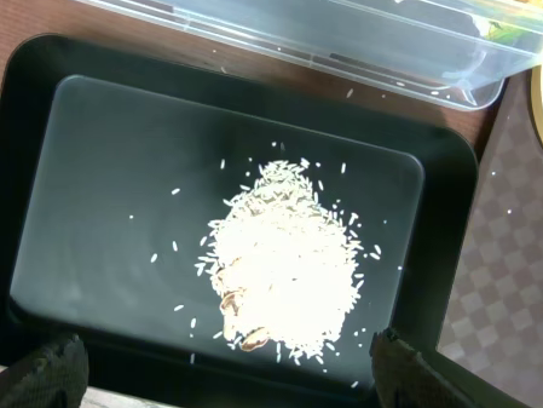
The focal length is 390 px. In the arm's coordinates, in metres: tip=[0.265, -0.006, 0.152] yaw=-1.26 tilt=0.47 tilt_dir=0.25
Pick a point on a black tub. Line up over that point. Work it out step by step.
Black tub: at (121, 126)
Where the gripper would land: (216, 268)
Error right in the picture ~ -0.062 m
Error up in the picture ~ 0.091 m
Picture right, in the arm's axes = (cos(yaw), sin(yaw)) = (cos(-1.26), sin(-1.26)) = (0.306, -0.952)
Picture up, in the arm's axes = (-sin(yaw), cos(yaw)) = (0.952, 0.306)
Move = error right * picture right + error up * picture up = -0.062 * (0.306, -0.952) + 0.091 * (0.952, 0.306) = (0.068, 0.087) m
Goal = tip + move = (0.265, -0.006) + (0.068, 0.087) = (0.333, 0.081) m
Distance to move = sqrt(0.068**2 + 0.087**2) = 0.110 m
Lined up already (within 0.02 m)? 0.110 >= 0.02, so no
